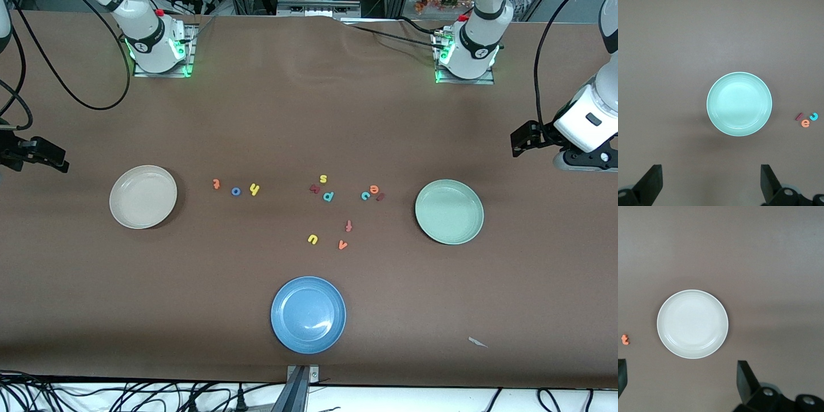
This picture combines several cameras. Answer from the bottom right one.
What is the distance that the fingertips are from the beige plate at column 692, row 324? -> roughly 0.378 m
